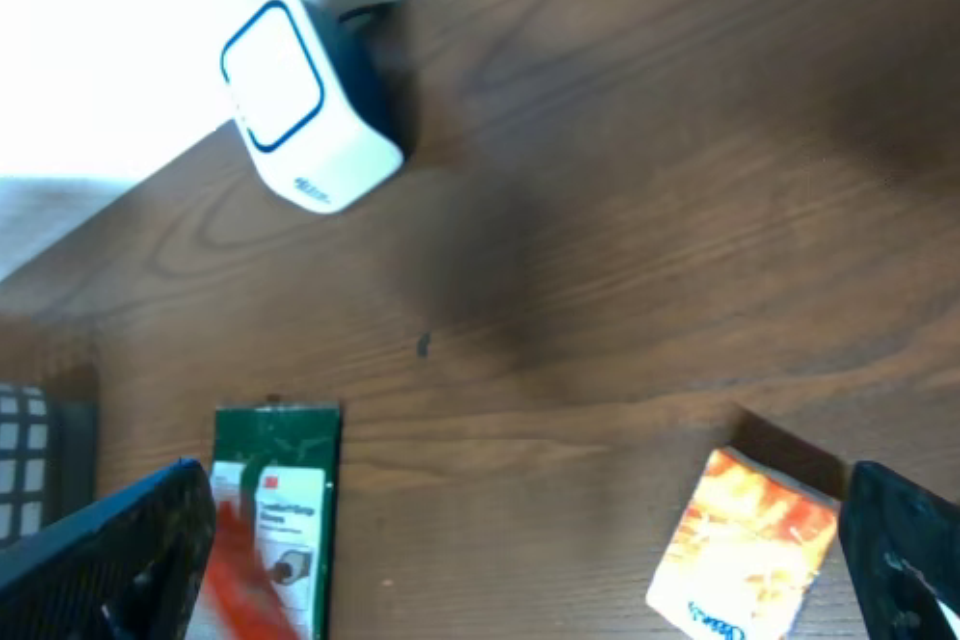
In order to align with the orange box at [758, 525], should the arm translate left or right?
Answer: right
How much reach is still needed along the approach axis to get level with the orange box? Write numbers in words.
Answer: one hundred twelve millimetres
